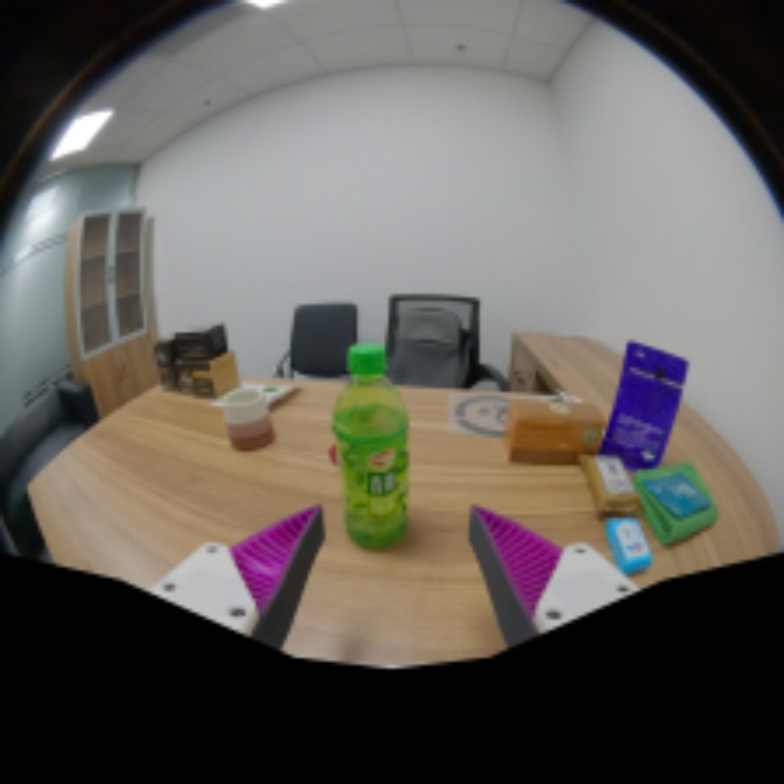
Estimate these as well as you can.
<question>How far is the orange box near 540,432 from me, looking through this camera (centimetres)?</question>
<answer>~39.6 centimetres</answer>
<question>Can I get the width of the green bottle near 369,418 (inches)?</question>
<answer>~2.1 inches</answer>
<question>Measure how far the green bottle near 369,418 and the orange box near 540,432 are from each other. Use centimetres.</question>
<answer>~28.2 centimetres</answer>
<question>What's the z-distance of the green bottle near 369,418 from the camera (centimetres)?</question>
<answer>~23.2 centimetres</answer>
